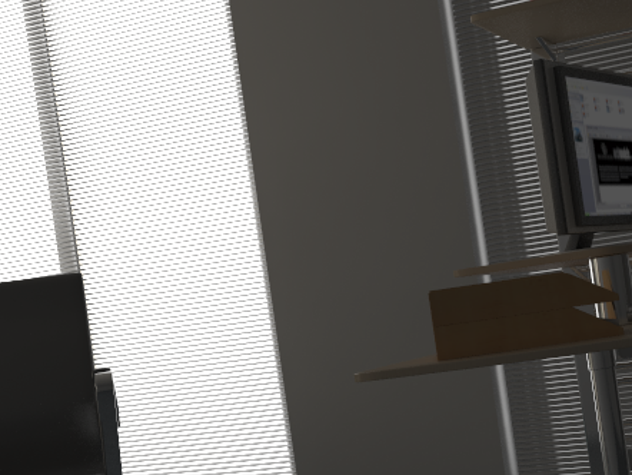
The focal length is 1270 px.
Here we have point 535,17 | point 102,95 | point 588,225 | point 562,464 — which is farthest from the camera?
point 102,95

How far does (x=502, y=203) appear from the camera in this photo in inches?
172

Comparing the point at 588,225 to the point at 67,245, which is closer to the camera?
the point at 588,225

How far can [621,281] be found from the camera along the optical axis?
2.46m

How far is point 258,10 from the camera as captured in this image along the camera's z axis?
15.4 ft

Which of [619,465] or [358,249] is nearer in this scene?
[619,465]

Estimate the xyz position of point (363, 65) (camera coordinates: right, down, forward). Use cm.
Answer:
(17, -61, 451)

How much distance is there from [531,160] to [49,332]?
180cm

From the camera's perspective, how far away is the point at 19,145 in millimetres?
5245

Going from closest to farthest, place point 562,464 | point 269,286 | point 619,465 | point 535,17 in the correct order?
point 619,465 → point 535,17 → point 562,464 → point 269,286

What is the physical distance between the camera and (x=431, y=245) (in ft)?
14.4

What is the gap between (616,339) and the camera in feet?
6.31

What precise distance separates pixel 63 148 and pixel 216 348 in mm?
1117

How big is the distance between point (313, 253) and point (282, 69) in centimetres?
68

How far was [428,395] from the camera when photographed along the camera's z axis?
440 cm

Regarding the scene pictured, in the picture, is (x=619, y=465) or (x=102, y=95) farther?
(x=102, y=95)

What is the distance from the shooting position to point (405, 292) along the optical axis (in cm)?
444

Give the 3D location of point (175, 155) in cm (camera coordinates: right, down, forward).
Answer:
(-55, -32, 507)

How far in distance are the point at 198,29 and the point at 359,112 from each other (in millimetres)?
773

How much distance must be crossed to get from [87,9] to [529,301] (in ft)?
11.2

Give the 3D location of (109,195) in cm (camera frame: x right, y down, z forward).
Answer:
(-83, -17, 520)

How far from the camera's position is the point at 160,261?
4.96 metres

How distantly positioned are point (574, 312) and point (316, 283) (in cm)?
258
